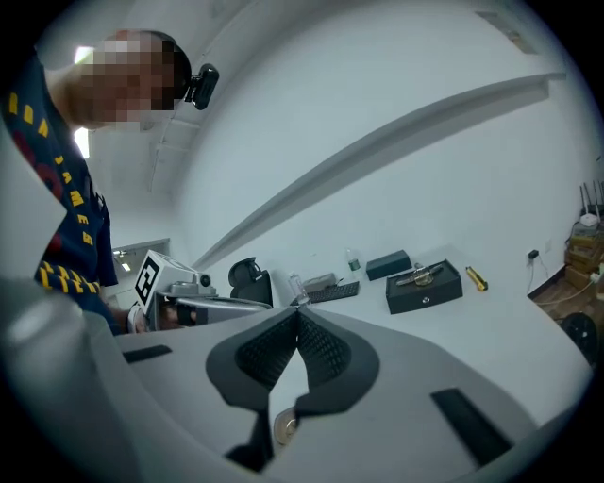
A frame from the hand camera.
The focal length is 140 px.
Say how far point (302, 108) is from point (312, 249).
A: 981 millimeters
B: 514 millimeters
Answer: A
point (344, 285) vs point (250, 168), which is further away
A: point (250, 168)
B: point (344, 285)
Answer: A
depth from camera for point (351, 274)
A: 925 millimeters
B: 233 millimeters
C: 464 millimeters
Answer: A
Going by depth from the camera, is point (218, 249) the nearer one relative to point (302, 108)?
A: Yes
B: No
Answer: B
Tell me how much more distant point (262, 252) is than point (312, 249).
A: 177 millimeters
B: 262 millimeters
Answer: B
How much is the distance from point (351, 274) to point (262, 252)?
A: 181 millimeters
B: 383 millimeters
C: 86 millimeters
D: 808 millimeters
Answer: D
